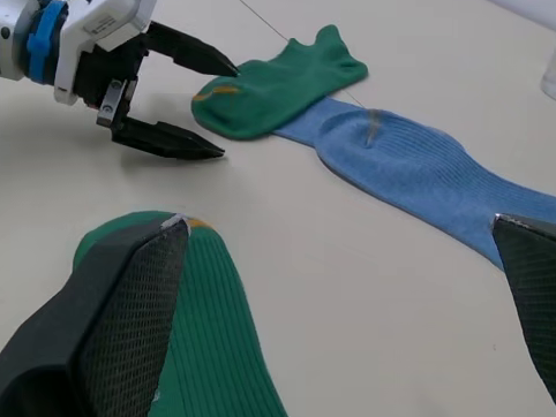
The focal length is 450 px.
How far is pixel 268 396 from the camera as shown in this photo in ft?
0.628

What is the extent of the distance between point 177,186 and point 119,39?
94mm

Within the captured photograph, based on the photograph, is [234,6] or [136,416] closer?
[136,416]

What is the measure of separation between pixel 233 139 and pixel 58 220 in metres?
0.133

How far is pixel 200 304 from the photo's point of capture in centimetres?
22.1

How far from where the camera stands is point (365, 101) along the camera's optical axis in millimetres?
396

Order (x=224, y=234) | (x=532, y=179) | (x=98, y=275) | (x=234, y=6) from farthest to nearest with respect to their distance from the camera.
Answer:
(x=234, y=6)
(x=532, y=179)
(x=224, y=234)
(x=98, y=275)

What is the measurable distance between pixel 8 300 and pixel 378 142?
0.250m

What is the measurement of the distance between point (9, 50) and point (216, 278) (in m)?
0.186

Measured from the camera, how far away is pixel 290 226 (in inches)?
10.77

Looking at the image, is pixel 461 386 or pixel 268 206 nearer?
pixel 461 386

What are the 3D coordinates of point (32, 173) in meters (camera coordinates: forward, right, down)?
(0.292, -0.154, -0.022)

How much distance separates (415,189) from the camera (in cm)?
30.2

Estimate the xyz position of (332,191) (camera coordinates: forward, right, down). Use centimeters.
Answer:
(30.2, 3.7, -1.1)

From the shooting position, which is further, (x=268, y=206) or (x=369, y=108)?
(x=369, y=108)

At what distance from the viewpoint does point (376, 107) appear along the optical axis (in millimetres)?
389

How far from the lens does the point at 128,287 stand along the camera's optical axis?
0.234ft

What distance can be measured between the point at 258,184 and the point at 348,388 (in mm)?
145

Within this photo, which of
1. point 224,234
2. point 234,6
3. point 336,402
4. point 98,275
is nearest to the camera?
point 98,275

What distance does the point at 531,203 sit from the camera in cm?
29.3

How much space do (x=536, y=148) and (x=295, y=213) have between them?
0.222 metres

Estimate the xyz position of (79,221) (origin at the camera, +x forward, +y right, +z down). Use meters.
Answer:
(0.265, -0.113, 0.007)

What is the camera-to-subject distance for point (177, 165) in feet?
1.021
